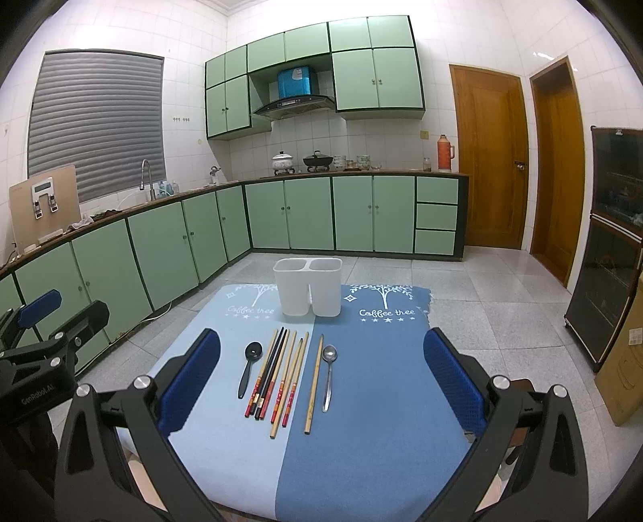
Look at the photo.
What's the camera's distance to the spot at [209, 431]? Answer: Approximately 28 cm
the camera and the spot at [357, 63] less than 400 cm apart? Write 1 for yes and 0 for no. Answer: 1
please estimate depth for the spot at [447, 109] Answer: Approximately 194 cm
Tell me how far into the scene the spot at [289, 74] sits, measured from the camera. Answer: Approximately 200 cm
Please report the distance between the lens and the spot at [252, 186]. Answer: Approximately 235 cm
Does the gap between the lens and the spot at [483, 113] exceed 400 cm? Write 1 for yes and 0 for no. Answer: 0
